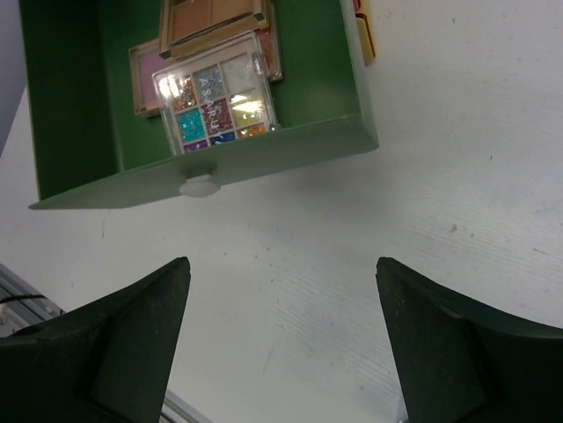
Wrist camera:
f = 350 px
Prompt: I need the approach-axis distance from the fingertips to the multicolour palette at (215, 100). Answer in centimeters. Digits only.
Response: 10.0

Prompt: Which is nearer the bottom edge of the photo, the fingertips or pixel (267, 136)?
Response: the fingertips

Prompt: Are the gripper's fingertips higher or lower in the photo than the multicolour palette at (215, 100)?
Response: lower

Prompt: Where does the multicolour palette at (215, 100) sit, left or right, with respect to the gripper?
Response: left

